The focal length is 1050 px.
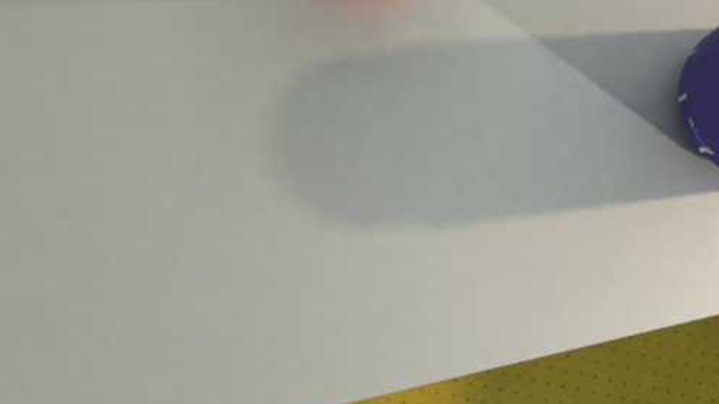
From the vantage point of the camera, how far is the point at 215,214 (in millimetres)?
434

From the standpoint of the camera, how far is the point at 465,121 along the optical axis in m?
0.455

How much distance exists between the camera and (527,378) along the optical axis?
74.9 cm

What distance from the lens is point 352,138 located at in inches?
17.61

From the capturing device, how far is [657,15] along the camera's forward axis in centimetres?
47.6

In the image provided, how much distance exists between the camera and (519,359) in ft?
1.437

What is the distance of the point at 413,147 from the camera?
1.476 feet

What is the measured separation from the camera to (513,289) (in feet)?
1.455
